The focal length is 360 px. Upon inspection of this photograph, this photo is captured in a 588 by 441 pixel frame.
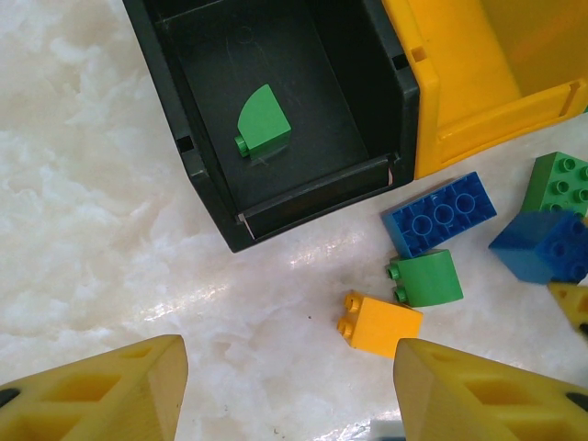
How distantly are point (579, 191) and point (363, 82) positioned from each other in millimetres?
161

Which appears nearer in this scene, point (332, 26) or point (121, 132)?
point (332, 26)

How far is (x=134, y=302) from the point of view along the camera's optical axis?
242 millimetres

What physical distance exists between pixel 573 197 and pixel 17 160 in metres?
0.376

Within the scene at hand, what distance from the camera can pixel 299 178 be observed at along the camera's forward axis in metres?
0.249

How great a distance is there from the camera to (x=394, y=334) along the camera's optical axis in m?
0.217

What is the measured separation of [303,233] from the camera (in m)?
0.249

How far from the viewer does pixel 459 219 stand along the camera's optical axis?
238 mm

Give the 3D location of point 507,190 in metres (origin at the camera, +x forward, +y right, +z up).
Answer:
(0.258, 0.158, 0.024)

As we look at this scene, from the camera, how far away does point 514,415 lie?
58 mm

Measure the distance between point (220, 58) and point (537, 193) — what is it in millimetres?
239

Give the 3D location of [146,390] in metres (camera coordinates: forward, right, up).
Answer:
(0.070, -0.028, -0.033)

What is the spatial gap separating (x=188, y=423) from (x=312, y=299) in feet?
0.383

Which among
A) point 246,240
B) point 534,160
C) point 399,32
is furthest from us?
point 534,160

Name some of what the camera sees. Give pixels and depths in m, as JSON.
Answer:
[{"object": "black bin", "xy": [208, 185], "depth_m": 0.176}]

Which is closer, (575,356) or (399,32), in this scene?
(399,32)

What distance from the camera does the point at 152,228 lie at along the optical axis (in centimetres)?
24.5

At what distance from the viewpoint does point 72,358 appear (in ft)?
0.781
